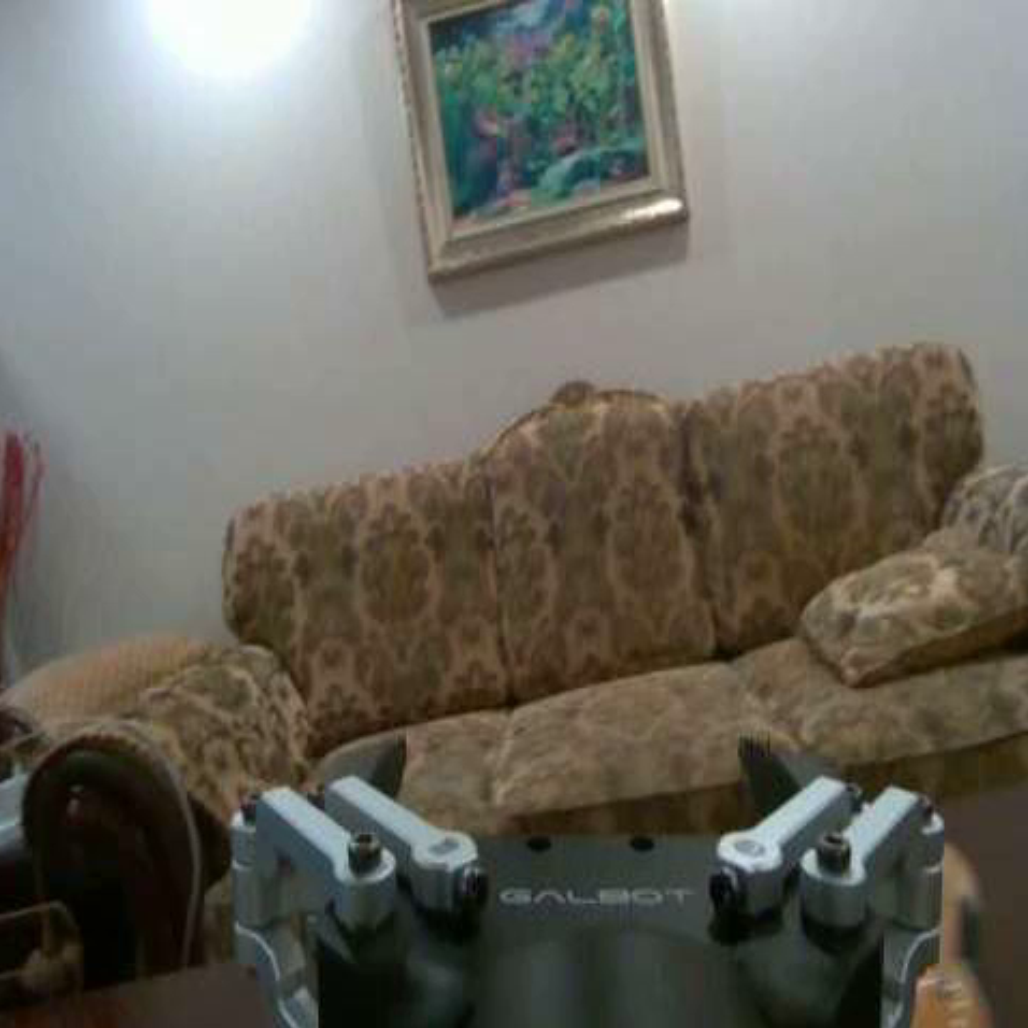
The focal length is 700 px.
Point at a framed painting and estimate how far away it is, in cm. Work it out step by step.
Location: (543, 119)
Edge pixels: (412, 140), (673, 108)
Size in pixels = √((673 - 412)² + (140 - 108)²) = 263 px
True size ≈ 78.1 cm
Distance from the camera = focal length · true size / size in pixels = 700 · 78.1 / 263 = 207.9 cm
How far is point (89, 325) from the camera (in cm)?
216.2
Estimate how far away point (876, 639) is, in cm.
135.3
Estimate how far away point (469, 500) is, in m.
1.879
